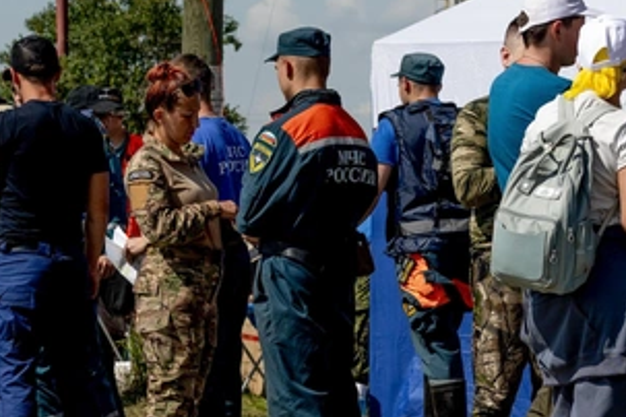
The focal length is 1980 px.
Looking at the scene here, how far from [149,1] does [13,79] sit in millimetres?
20543

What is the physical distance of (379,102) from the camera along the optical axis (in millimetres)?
11160

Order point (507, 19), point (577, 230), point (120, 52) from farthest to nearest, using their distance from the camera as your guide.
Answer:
1. point (120, 52)
2. point (507, 19)
3. point (577, 230)

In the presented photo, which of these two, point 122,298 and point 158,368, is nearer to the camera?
point 158,368

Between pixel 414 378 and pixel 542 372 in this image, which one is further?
pixel 414 378

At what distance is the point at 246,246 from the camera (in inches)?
357

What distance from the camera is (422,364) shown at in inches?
396

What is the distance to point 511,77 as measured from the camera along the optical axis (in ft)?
23.1

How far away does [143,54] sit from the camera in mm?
29011

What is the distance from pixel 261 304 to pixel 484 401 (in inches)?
37.9

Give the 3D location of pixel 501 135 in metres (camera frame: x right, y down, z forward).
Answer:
(0.68, -0.26, 7.11)

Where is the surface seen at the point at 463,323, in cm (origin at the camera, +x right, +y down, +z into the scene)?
(80, 61, 1050)

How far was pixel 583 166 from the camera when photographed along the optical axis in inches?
250

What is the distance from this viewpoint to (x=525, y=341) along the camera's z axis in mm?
6768

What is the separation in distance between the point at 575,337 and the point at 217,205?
2104mm

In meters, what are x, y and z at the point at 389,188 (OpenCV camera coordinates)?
(0.37, -0.10, 9.71)

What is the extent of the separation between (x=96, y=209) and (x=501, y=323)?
6.37 ft

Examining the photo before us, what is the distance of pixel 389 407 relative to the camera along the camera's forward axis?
11.0 metres

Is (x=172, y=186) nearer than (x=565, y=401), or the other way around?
(x=565, y=401)

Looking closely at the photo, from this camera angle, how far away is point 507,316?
24.8 ft

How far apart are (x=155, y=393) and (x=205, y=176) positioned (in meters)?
0.94

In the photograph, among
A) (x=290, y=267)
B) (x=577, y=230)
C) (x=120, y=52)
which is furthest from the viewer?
(x=120, y=52)

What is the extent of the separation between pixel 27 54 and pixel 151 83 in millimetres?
581
